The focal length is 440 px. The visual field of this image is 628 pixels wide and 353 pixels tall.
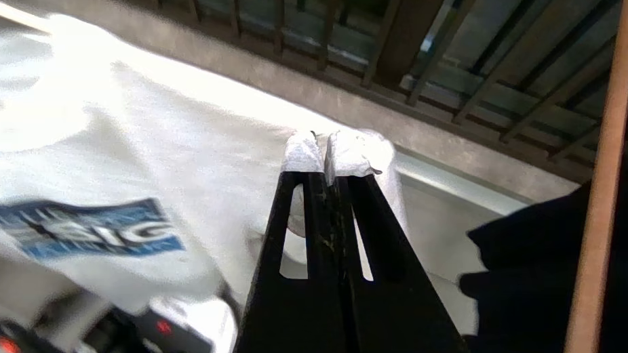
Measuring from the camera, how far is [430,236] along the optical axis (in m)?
1.348

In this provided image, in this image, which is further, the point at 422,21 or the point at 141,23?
the point at 141,23

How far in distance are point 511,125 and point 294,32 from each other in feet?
1.932

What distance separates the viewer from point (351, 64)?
44.77 inches

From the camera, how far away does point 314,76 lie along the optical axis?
1184 millimetres

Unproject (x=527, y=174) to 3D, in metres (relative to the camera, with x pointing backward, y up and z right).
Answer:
(-1.084, 0.006, 0.508)

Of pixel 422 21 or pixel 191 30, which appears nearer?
pixel 422 21

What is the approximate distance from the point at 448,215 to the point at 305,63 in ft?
2.068

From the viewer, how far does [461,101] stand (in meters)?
1.095

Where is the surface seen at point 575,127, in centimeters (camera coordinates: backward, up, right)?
(-103.7, 11.4, 59.6)

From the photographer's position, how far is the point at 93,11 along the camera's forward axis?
131.4 cm

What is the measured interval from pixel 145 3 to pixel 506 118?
1.078 meters

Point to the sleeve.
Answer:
[385, 152]

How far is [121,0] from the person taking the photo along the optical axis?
131.7 cm

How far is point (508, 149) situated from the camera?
3.640 feet

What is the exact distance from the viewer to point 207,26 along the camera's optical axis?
1.272m

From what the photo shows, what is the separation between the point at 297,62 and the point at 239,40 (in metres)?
0.199
